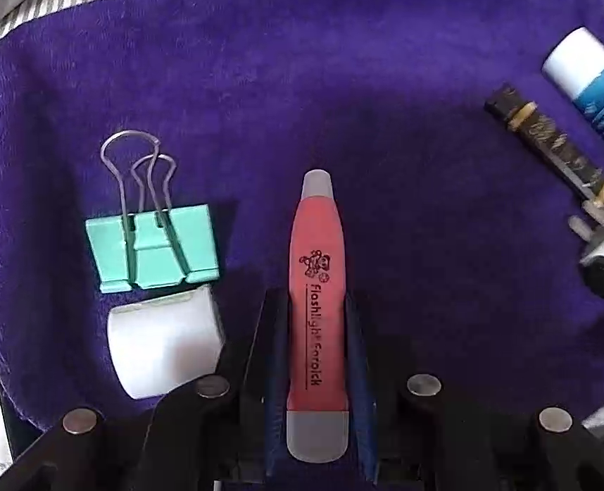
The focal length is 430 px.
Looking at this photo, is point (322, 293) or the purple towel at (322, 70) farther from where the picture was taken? purple towel at (322, 70)
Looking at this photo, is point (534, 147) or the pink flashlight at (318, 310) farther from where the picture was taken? point (534, 147)
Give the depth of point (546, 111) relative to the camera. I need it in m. 0.193
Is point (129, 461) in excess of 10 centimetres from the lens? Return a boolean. False
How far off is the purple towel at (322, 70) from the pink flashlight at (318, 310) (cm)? 11.7
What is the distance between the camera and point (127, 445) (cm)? 7.4
